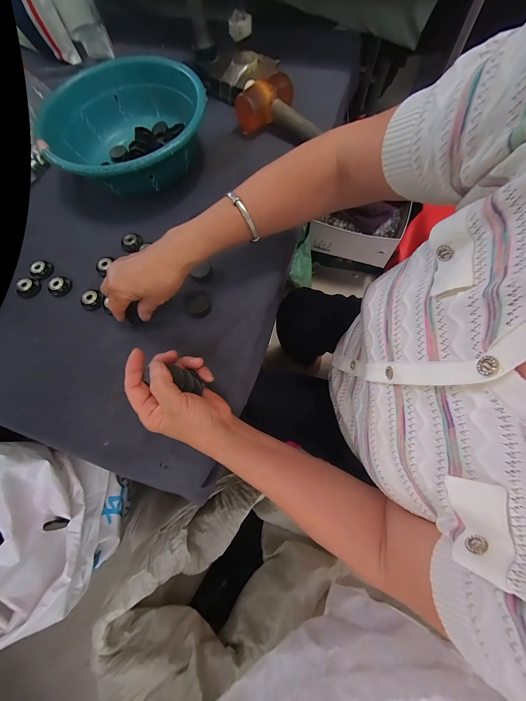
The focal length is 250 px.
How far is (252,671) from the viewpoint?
0.284m

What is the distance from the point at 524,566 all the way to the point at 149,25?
143.9cm

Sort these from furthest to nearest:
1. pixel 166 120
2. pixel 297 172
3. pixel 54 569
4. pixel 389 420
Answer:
1. pixel 166 120
2. pixel 54 569
3. pixel 297 172
4. pixel 389 420

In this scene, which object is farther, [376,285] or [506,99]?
[376,285]

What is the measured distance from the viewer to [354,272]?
3.132 feet

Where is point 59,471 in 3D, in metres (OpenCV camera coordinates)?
(-0.334, 0.198, 0.413)

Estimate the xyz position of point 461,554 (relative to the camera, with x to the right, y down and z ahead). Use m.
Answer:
(0.128, 0.132, 0.163)

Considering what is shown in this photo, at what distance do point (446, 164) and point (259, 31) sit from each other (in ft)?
2.846

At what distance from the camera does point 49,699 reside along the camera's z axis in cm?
68.9

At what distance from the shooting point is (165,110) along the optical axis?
474 millimetres

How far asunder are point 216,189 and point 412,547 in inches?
23.37

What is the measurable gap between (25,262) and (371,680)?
27.49 inches

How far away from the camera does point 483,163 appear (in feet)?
0.564

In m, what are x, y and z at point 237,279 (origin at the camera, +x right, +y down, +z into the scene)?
(-0.037, -0.105, 0.375)

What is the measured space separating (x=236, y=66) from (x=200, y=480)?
715 mm

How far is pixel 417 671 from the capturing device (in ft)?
0.898

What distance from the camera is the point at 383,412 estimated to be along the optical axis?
24.9 cm

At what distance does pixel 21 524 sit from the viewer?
1.238 feet

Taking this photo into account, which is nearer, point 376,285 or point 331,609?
point 376,285

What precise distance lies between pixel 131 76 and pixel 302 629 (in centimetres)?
88.4

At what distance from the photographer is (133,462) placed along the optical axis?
29.8cm

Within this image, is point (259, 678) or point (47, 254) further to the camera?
point (47, 254)

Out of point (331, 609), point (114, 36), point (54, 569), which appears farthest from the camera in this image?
point (114, 36)
